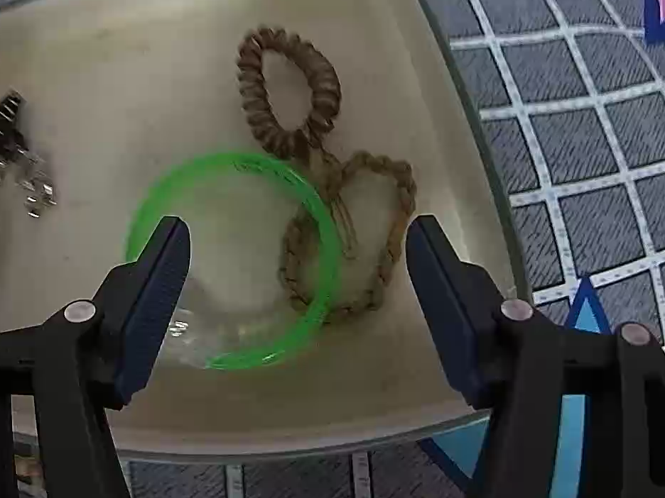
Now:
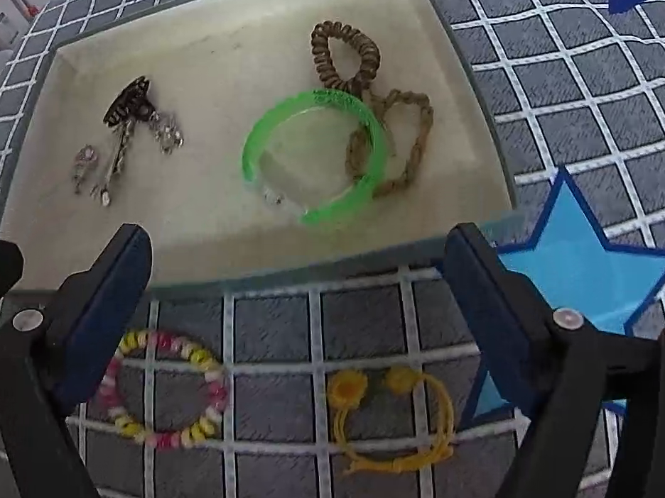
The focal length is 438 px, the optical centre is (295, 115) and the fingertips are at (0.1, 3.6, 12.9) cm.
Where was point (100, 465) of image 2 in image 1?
out of view
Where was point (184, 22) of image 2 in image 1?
[81, 10]
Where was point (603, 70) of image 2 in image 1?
[642, 129]
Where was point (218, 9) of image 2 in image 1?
out of view
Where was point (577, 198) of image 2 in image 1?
[600, 321]
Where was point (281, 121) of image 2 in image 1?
[189, 189]
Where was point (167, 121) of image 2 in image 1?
[38, 166]
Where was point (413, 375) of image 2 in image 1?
out of view
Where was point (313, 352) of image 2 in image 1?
out of view
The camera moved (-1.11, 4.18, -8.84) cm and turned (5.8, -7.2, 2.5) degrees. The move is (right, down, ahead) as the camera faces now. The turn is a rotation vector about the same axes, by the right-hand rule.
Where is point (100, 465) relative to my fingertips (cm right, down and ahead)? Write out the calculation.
Same point in image 1: out of view, so can't triangulate
Estimated depth ≈ 15.4 cm
Right of the camera ≈ -10.1 cm
Down from the camera ≈ 18.2 cm
Offset = (right, down, depth) - fingertips = (-10.1, 18.2, 15.4) - (0.1, 3.6, 12.9) = (-10.2, 14.6, 2.5) cm
Is that point where the fingertips would close? no
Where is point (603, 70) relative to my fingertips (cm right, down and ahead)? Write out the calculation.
Same point in image 1: (642, 129)
Lens distortion: too large to triangulate
Estimated depth ≈ 22.2 cm
Right of the camera ≈ 19.2 cm
Down from the camera ≈ -2.8 cm
Offset = (right, down, depth) - fingertips = (19.2, -2.8, 22.2) - (0.1, 3.6, 12.9) = (19.1, -6.4, 9.3) cm
Is that point where the fingertips would close? no
